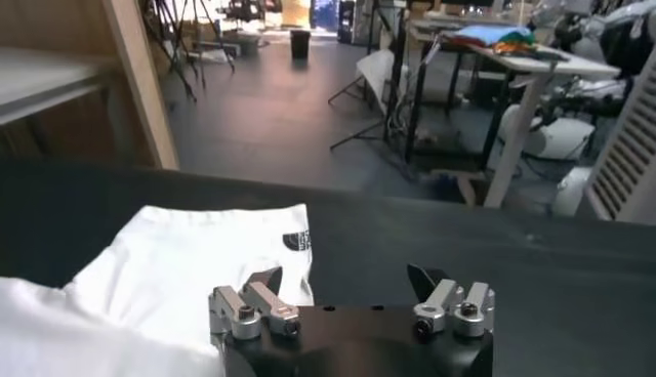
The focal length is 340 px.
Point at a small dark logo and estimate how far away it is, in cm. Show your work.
Position in the image: (297, 243)
Opposite edges: (284, 244), (310, 239)
Apparent size = sqrt((310 - 284)**2 + (244 - 239)**2) = 26 px
True size ~ 2.5 cm
Distance = focal length * true size / apparent size = 340 * 2.5 / 26 = 32.7 cm
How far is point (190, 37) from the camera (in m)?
4.348
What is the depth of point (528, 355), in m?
0.244
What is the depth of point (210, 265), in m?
0.302
